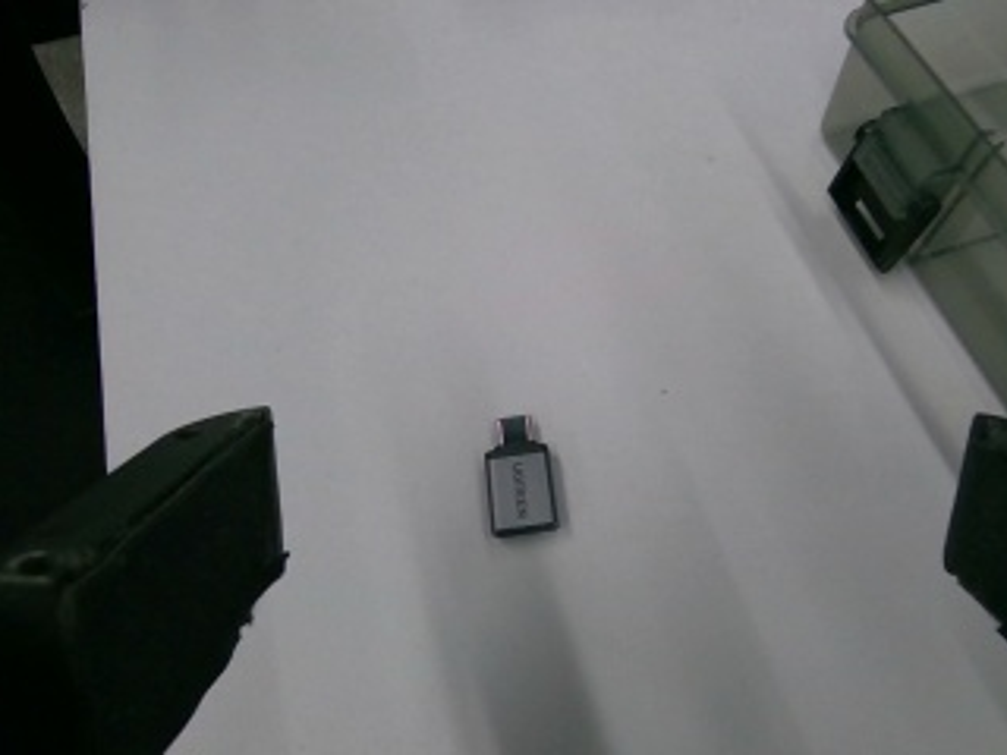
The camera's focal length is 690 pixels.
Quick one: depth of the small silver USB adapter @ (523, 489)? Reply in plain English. Relative to the camera, the small silver USB adapter @ (523, 489) sits at a depth of 0.148 m.
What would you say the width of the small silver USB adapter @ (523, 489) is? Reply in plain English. For the small silver USB adapter @ (523, 489), the width is 0.014 m.
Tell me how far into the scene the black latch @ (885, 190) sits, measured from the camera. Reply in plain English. The camera is separated from the black latch @ (885, 190) by 0.155 m.
